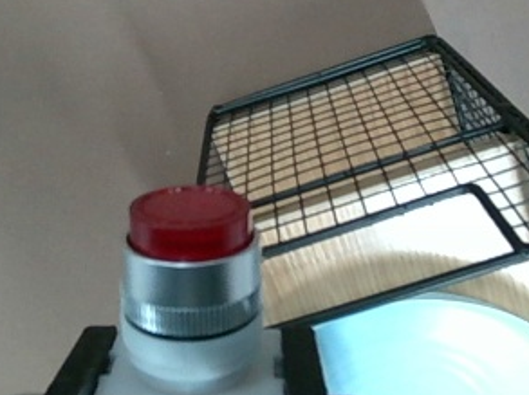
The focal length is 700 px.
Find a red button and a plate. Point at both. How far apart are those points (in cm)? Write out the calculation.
Red button: pixel (185, 222), depth ~ 12.9 cm
Plate: pixel (445, 361), depth ~ 34.0 cm
Offset in the image plane ~ 14.7 cm
Depth offset = 34.0 - 12.9 = 21.1 cm
Straight-line distance = sqrt(offset in the image plane**2 + depth offset**2) = sqrt(14.7**2 + 21.1**2) = 25.7 cm
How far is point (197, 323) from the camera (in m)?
0.13
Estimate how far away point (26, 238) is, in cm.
50.6
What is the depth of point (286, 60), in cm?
45.7
